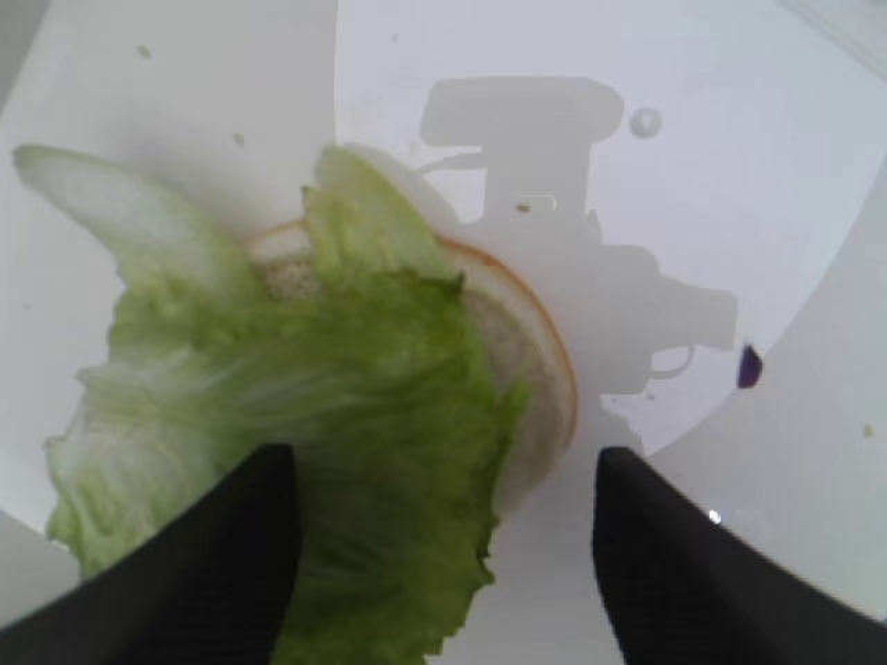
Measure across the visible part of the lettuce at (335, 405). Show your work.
True span ≈ 8.4 cm
Opposite edges: (79, 405), (523, 405)
Apparent span = 523 - 79 = 444 px
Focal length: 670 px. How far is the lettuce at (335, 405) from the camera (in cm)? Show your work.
Depth = focal length * true span / apparent span = 670 * 8.4 / 444 = 12.7 cm
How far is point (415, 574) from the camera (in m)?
0.131
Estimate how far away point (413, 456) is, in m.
0.127
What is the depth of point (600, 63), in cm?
13.4
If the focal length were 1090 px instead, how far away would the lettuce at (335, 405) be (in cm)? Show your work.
Depth = focal length * true span / apparent span = 1090 * 8.4 / 444 = 20.6 cm
